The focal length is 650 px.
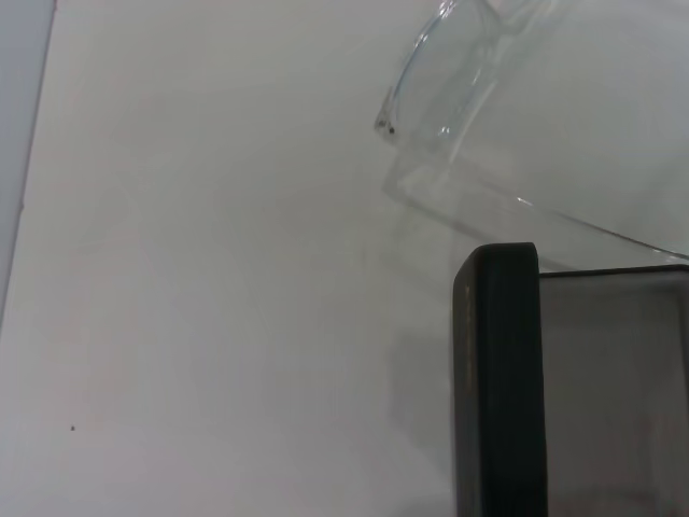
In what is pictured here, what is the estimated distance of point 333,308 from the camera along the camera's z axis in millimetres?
298

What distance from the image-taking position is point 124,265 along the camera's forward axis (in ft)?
1.18

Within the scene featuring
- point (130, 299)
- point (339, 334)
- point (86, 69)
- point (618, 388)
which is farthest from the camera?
point (86, 69)

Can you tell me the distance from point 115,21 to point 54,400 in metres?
0.23

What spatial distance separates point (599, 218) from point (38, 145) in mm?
333

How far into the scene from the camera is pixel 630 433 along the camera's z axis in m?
0.24

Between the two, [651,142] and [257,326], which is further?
[257,326]

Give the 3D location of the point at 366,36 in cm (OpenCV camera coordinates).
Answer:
(1.4, -11.1, 32.4)

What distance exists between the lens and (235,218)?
0.34 metres

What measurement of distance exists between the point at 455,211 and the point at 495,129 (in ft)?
0.13

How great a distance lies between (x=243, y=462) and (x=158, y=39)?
0.25 meters

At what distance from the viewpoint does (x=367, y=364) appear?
28.4 cm

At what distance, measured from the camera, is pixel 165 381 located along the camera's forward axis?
1.083 feet

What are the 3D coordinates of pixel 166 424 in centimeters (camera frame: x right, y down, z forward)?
(-8.4, 8.0, 32.3)

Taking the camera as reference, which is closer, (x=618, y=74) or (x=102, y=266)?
(x=618, y=74)

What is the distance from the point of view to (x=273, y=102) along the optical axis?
0.34m

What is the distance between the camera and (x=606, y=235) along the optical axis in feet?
0.83

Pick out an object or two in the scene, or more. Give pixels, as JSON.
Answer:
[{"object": "case", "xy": [501, 377]}]
